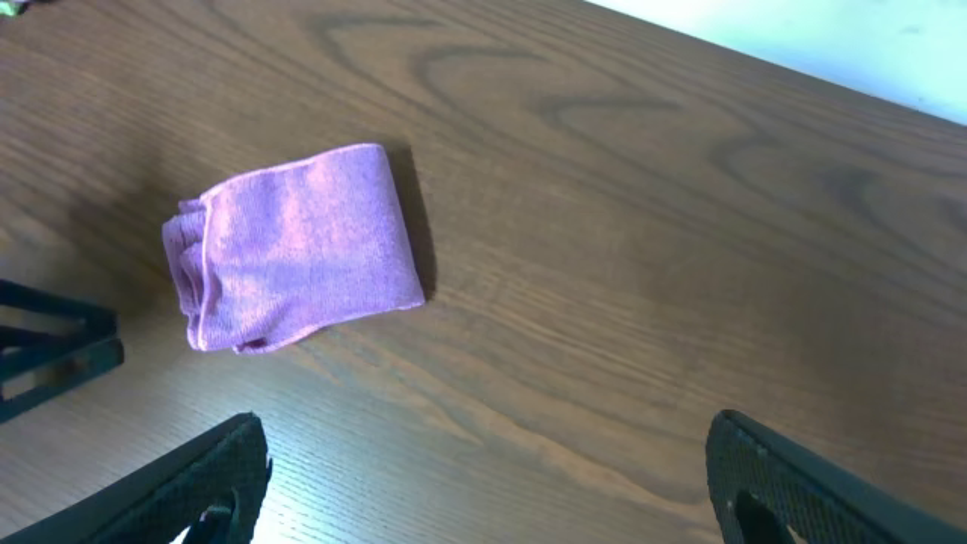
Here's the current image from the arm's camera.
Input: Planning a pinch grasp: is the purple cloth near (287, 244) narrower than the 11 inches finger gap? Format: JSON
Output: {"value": true}
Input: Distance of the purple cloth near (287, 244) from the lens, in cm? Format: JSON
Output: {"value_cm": 34.3}
